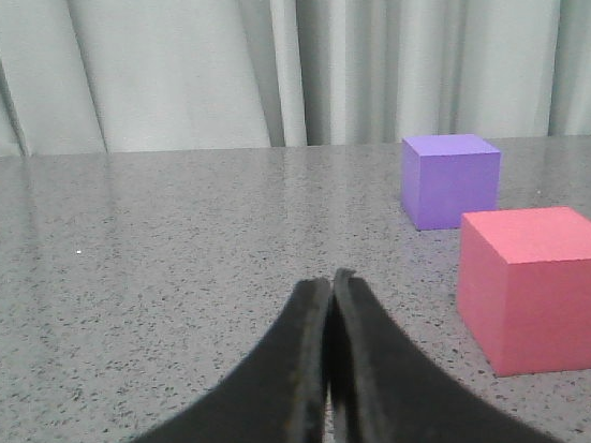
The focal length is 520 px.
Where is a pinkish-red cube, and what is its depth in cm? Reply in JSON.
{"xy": [546, 284], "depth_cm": 23.1}
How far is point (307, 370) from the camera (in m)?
0.078
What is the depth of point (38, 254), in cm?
38.0
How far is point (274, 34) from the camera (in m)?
0.635
